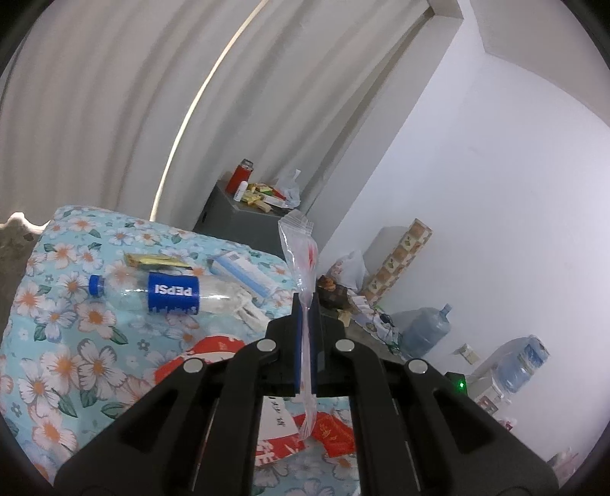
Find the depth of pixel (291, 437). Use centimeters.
22.2 cm.
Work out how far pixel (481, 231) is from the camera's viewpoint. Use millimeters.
1362 mm.
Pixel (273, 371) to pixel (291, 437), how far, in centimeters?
25.1 cm.
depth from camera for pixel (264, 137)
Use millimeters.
1258 mm.
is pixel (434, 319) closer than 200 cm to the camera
Yes.
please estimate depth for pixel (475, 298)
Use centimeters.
134.4 cm.
